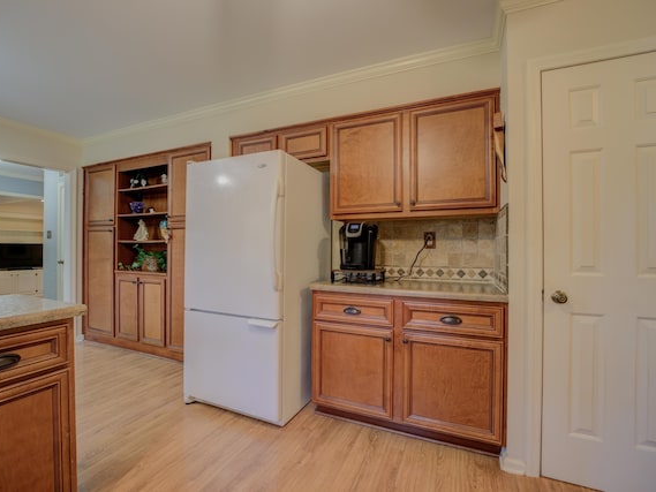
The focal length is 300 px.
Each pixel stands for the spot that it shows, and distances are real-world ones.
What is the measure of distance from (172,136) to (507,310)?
340 centimetres

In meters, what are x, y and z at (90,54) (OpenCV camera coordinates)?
(-1.66, -1.34, 2.11)

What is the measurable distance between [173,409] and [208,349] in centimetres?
50

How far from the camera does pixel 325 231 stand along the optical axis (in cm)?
238

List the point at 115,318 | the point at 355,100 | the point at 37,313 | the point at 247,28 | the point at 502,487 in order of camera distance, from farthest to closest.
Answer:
the point at 115,318
the point at 355,100
the point at 247,28
the point at 502,487
the point at 37,313

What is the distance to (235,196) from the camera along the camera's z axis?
1970 millimetres

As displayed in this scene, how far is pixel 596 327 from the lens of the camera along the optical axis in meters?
1.38

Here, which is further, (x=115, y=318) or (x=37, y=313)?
(x=115, y=318)

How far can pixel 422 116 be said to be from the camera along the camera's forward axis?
6.36ft

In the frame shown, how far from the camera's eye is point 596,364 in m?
1.38

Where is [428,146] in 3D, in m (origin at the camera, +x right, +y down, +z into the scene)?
(0.66, -0.65, 1.92)

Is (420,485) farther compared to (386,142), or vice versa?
(386,142)

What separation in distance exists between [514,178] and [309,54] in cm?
159

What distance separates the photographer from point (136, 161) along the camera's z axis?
3.28 meters

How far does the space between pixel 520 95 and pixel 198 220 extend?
2092mm

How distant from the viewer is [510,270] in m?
1.52

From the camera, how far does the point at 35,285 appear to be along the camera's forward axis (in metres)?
8.04

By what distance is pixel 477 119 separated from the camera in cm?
182

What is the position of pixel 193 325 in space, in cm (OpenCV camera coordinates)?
(-96, 57, 215)

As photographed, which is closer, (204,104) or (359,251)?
(359,251)

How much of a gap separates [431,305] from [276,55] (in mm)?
1988

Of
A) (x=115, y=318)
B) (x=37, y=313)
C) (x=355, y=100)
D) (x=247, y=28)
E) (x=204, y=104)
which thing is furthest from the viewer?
(x=115, y=318)

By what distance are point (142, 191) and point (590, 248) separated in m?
4.08
